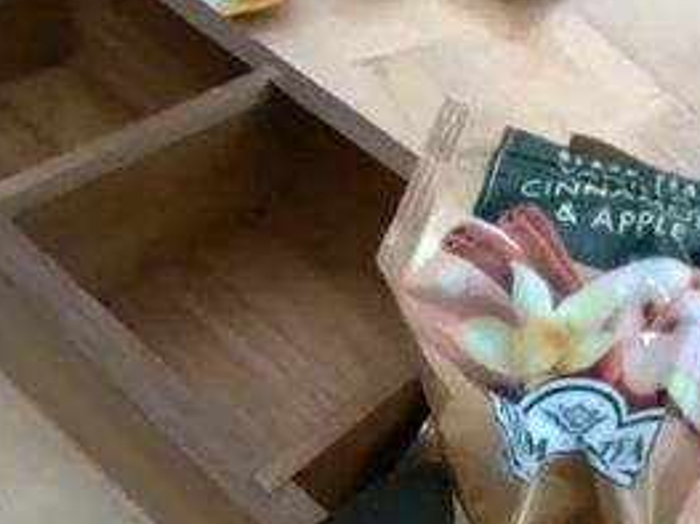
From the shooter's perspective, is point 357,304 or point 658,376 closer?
point 658,376

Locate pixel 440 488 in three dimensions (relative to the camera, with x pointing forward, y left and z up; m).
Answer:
(0.094, -0.010, -0.025)

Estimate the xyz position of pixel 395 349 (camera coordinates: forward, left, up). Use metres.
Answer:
(0.210, -0.012, -0.021)

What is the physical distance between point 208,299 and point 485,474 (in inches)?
5.12

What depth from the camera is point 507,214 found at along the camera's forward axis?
0.107 meters

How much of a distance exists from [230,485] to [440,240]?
0.054 metres

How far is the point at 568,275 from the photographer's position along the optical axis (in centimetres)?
10.1

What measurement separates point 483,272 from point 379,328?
4.40 inches

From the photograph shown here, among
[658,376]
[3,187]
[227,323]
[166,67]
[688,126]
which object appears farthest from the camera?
[688,126]

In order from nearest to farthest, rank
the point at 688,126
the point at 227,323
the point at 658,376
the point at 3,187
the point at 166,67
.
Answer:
the point at 658,376
the point at 3,187
the point at 227,323
the point at 166,67
the point at 688,126

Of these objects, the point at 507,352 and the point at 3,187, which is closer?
the point at 507,352

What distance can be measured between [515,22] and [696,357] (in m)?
0.248

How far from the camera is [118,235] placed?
0.201 meters

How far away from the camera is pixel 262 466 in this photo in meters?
0.137

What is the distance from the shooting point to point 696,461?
89 mm

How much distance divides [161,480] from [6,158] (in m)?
0.117

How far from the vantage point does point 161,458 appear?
15.4 centimetres

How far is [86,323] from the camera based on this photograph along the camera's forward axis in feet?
0.508

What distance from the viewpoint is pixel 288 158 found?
0.217m

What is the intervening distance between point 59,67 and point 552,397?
212 millimetres

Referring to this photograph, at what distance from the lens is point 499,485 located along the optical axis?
0.095 m

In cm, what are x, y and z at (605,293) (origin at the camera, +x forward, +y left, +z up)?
(9.8, -3.0, -0.4)

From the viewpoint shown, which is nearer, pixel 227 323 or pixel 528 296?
pixel 528 296
